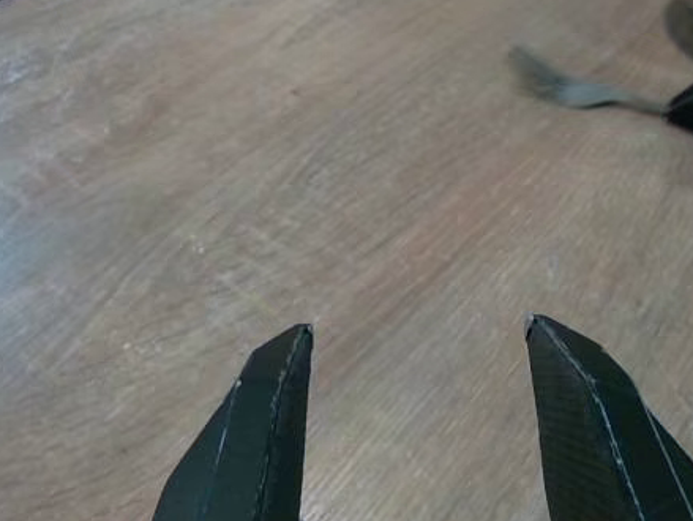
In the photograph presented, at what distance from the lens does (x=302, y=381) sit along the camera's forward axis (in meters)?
0.10

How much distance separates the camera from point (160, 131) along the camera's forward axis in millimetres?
336

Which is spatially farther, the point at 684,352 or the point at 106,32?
the point at 106,32

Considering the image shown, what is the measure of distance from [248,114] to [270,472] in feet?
0.95

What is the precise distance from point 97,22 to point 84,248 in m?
0.23

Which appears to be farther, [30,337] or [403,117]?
[403,117]

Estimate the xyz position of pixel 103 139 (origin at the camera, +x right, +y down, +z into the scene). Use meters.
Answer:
(-0.127, -0.063, 0.336)

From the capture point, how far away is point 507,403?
0.20m

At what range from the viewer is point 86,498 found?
19.6cm

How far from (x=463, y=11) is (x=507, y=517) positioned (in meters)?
0.32

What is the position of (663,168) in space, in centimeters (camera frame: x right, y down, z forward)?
(13.6, -4.0, 27.0)

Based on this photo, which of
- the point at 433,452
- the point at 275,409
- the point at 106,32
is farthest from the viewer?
the point at 106,32

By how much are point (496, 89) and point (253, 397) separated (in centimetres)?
28.3

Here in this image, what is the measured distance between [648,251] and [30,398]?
0.23 m

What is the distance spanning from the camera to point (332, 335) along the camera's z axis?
22.8 centimetres

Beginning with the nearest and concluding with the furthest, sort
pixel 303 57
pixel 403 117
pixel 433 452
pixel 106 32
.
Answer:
pixel 433 452, pixel 403 117, pixel 303 57, pixel 106 32

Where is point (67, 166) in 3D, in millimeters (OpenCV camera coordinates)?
(-140, -47, 322)

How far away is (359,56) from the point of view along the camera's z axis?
37.3 centimetres

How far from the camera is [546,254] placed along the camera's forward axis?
24.3 centimetres

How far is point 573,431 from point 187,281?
19.7 centimetres

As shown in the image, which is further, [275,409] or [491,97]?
[491,97]

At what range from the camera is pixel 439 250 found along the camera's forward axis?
0.25m

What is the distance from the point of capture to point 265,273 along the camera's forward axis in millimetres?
254
